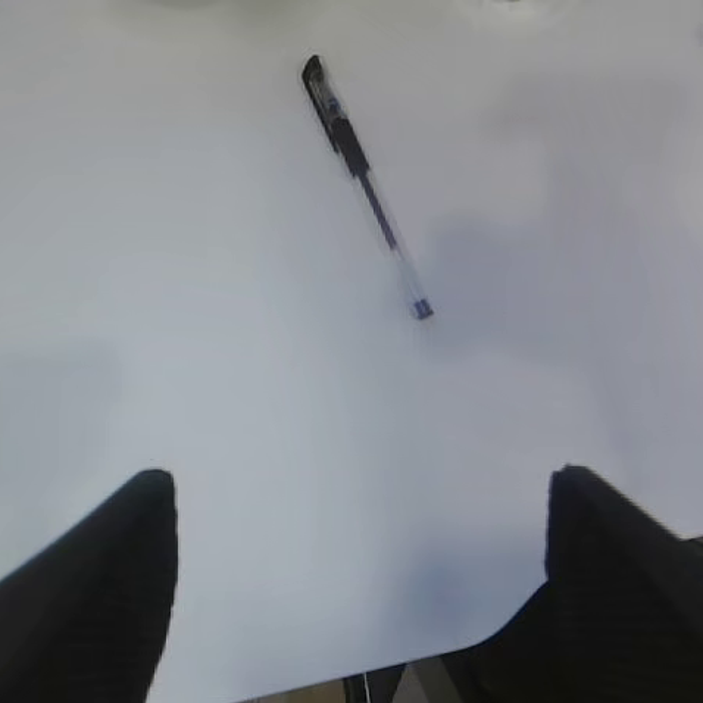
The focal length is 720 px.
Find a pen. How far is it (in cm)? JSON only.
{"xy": [338, 128], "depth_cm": 37.7}
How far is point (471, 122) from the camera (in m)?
0.387
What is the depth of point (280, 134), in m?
0.381
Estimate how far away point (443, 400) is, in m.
0.360
